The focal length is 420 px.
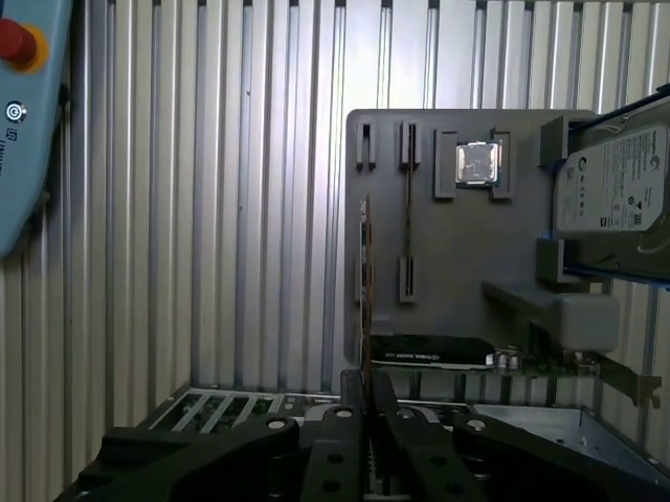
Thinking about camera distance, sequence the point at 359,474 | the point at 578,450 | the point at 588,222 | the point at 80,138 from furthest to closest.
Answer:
the point at 80,138
the point at 578,450
the point at 588,222
the point at 359,474

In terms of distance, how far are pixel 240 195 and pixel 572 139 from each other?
267 millimetres

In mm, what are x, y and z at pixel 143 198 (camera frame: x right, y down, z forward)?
(-168, -50, 361)

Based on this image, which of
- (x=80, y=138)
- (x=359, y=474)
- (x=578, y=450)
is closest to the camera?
(x=359, y=474)

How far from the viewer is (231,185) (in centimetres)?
35.7

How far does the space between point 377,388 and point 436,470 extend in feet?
0.182

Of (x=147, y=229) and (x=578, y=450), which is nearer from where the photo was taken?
(x=578, y=450)

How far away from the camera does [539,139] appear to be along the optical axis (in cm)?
33.6

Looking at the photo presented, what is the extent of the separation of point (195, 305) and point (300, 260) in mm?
102

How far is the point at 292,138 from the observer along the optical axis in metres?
0.352

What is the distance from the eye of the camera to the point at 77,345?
37.1cm

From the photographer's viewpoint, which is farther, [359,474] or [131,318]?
[131,318]

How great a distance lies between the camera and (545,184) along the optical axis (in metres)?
0.339

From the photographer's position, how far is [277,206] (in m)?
0.356

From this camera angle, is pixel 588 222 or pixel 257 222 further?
pixel 257 222

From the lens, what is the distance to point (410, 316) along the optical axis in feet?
1.150

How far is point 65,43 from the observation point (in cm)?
32.5

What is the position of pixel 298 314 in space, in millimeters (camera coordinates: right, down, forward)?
(-32, 51, 361)

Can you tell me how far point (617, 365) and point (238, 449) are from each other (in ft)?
0.815

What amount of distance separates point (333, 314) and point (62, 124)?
290 mm

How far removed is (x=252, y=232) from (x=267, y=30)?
0.172m

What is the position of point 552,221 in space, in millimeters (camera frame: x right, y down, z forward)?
(179, -28, 340)

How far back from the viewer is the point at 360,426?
11.2 centimetres
